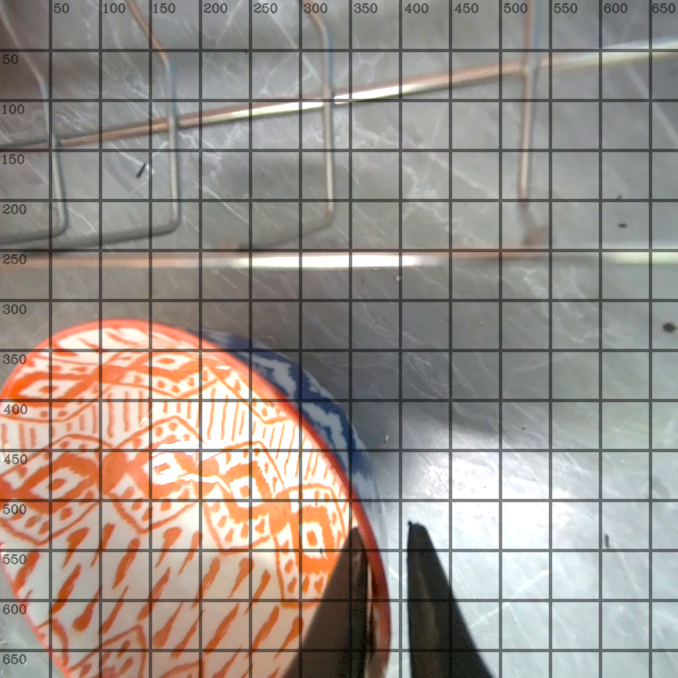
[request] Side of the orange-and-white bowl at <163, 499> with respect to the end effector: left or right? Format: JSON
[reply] {"value": "left"}
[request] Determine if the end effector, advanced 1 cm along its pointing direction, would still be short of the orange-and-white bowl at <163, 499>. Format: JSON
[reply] {"value": true}
